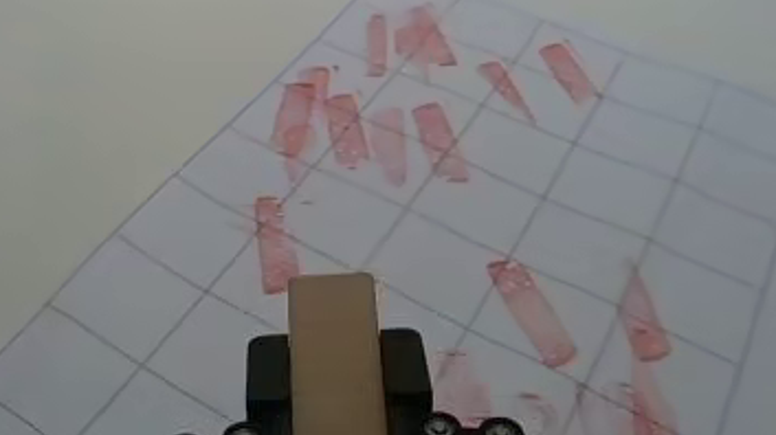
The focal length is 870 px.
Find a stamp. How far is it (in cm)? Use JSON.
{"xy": [335, 367], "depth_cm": 16.0}
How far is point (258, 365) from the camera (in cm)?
16.3
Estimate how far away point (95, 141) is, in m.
0.33
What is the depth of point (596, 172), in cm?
32.0
